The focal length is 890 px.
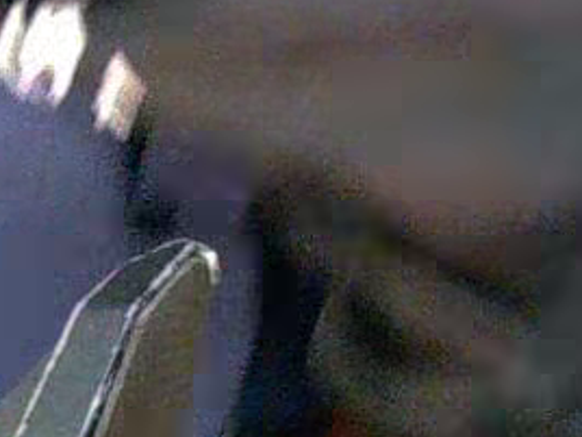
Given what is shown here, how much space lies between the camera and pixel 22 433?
7.7cm

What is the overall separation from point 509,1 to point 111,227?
0.309 ft

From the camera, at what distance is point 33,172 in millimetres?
191

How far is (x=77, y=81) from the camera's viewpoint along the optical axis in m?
0.192

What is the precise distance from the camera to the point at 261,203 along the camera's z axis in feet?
0.610

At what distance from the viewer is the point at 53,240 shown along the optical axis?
0.614ft

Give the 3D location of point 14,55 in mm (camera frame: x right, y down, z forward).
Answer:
(-60, -36, 203)

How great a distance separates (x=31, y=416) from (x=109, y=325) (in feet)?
0.038

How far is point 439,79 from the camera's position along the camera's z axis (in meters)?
0.170

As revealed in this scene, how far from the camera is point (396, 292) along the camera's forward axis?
0.173 meters

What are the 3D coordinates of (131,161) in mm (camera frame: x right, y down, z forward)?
(-33, -12, 191)

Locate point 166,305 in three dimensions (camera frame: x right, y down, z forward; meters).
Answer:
(-0.013, 0.009, 0.095)

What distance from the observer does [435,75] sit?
171mm

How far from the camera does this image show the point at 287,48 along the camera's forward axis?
18.1cm
